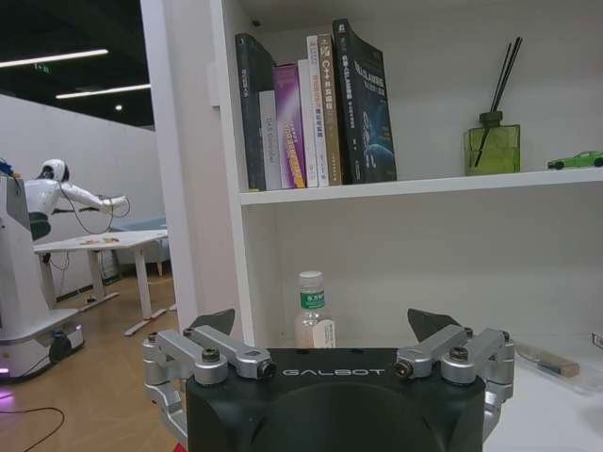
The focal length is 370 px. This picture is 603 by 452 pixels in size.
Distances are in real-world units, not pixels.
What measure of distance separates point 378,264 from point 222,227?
1.165 ft

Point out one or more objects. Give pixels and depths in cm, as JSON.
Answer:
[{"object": "small bottle", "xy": [315, 314], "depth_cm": 60.9}]

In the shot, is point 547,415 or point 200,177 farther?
point 200,177

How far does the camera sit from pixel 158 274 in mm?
5198

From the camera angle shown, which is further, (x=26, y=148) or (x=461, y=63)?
(x=26, y=148)

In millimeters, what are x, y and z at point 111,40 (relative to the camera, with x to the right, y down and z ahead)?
(-2996, -2978, 5760)

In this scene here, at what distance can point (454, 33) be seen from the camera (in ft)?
2.337

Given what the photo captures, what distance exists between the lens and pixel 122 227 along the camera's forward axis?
4791 millimetres

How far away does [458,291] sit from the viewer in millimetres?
782

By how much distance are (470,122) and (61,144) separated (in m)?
4.816

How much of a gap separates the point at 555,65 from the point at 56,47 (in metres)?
7.307

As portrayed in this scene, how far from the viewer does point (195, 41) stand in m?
0.798

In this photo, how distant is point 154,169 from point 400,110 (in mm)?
4695

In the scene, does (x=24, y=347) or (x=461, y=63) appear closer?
(x=461, y=63)

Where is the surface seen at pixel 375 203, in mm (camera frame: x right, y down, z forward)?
(148, -56, 764)

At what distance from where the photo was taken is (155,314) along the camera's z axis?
338.6 cm

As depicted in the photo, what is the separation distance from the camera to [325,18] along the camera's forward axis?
0.711m

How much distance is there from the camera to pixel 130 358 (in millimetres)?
2561
